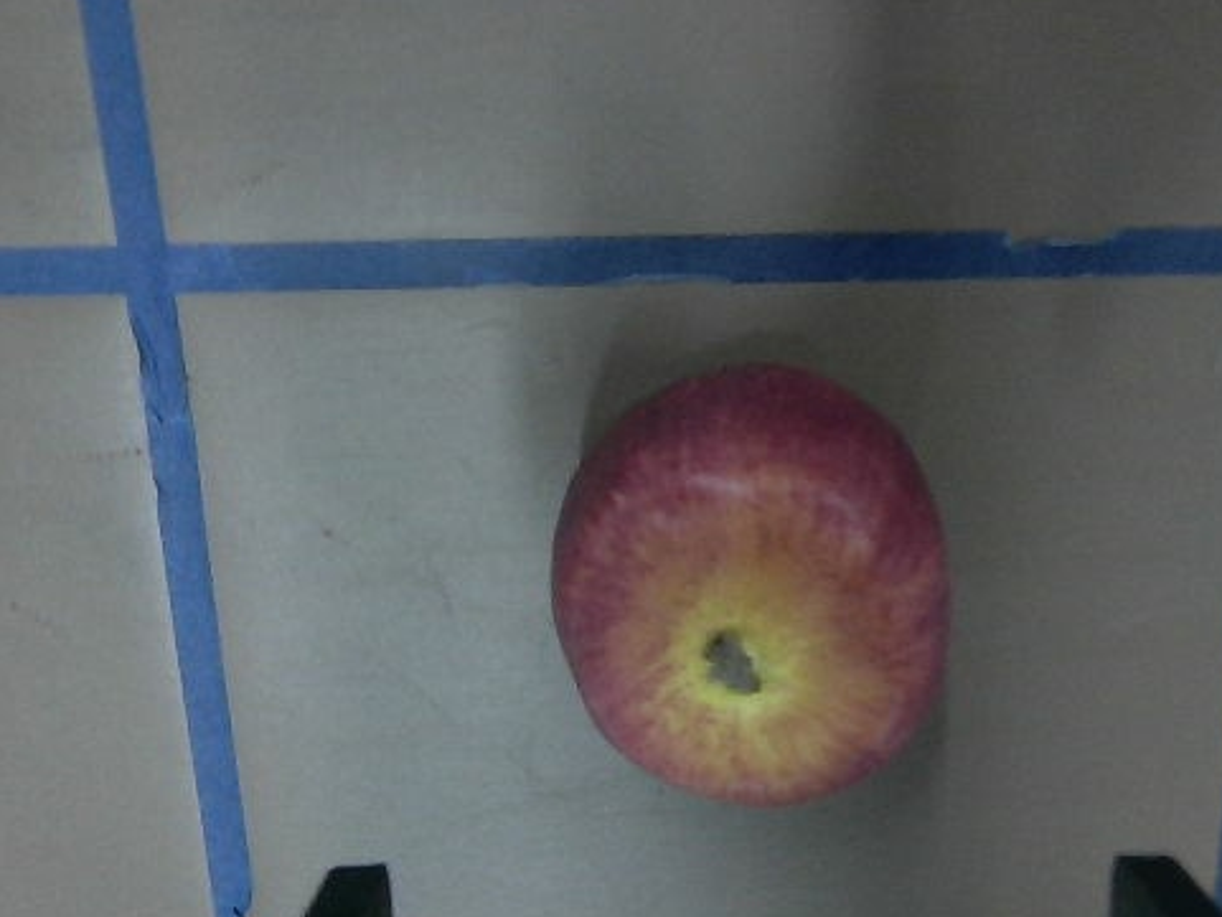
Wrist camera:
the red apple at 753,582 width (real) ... 6.8 centimeters
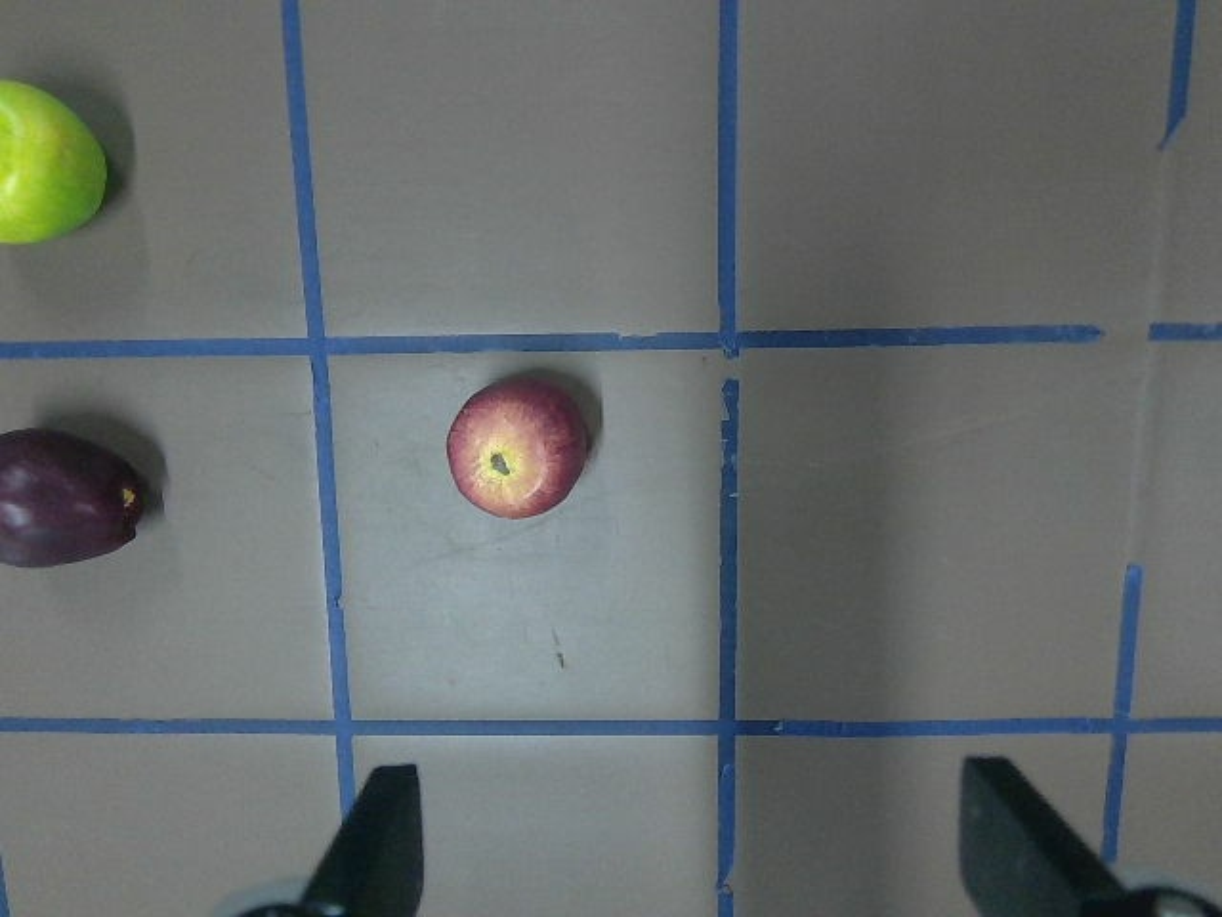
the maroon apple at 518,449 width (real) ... 7.4 centimeters
